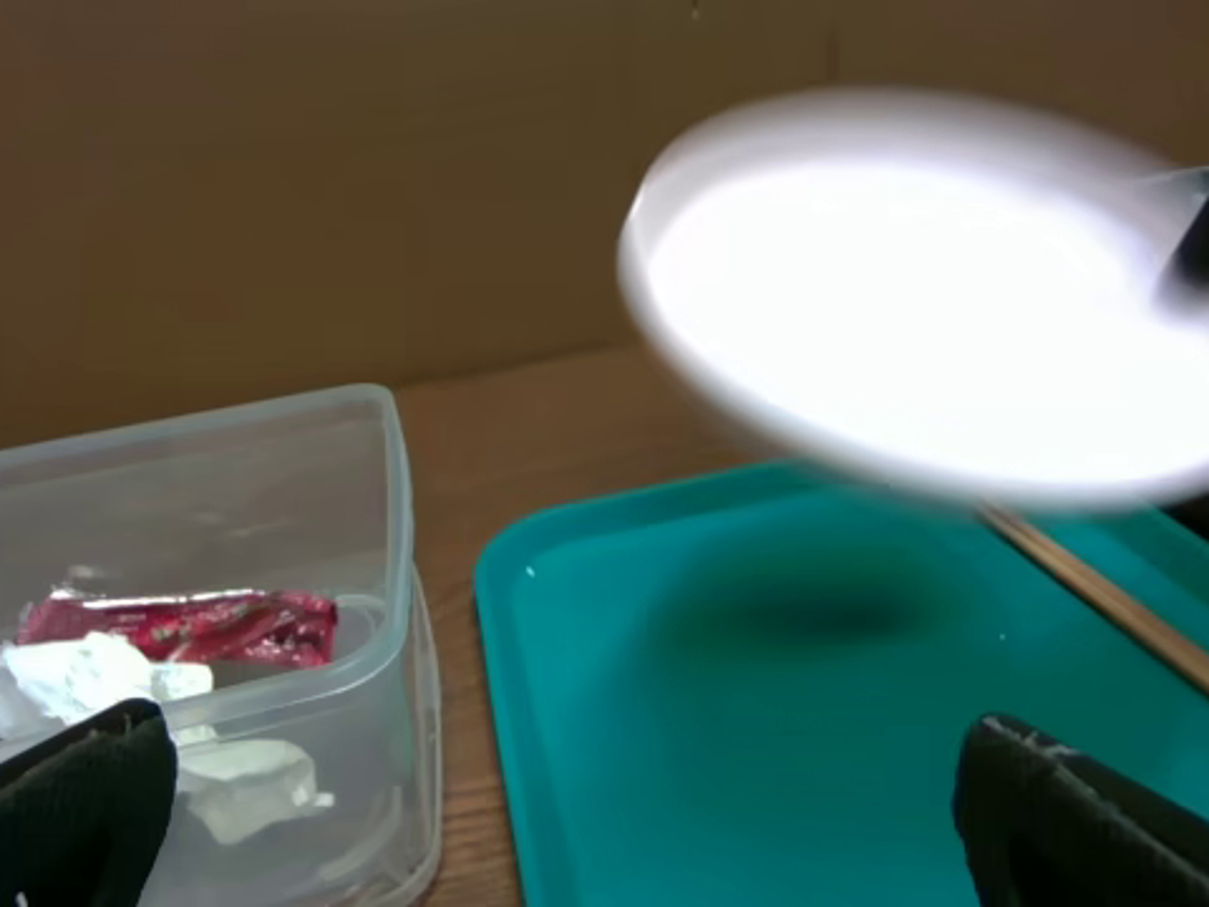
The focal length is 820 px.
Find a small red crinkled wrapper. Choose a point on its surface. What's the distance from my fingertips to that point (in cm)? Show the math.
Where the fingertips would meet: pixel (560, 745), depth ~ 9.5 cm
Small red crinkled wrapper: pixel (240, 626), depth ~ 32.9 cm
Ahead = object depth - fingertip depth = 32.9 - 9.5 = 23.4 cm
Right of the fingertips ~ -13.1 cm
Down from the fingertips ~ 3.5 cm
Distance = sqrt(ahead**2 + right**2 + down**2) = sqrt(23.4**2 + (-13.1)**2 + 3.5**2) = 27.0 cm
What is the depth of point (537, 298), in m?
0.598
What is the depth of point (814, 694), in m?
0.312
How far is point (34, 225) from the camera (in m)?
0.513
